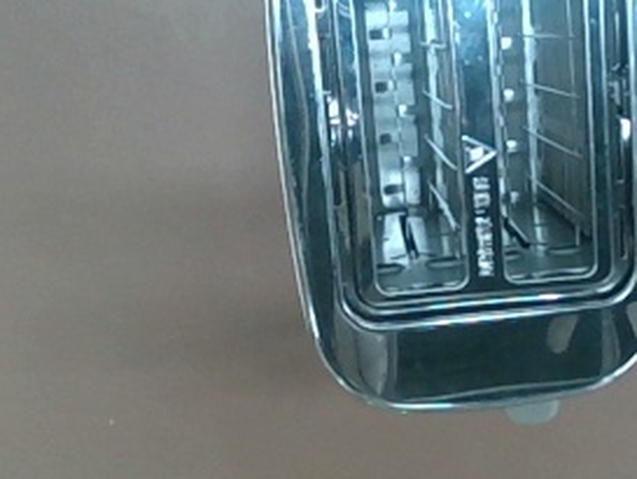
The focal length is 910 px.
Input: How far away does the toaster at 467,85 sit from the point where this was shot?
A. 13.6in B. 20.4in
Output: A
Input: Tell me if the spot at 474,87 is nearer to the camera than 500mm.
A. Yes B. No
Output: A
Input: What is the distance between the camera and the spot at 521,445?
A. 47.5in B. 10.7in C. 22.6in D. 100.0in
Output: C
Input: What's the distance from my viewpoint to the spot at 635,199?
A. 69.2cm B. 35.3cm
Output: B
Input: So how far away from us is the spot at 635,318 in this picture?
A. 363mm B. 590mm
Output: A
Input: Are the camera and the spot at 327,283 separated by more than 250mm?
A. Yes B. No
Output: A
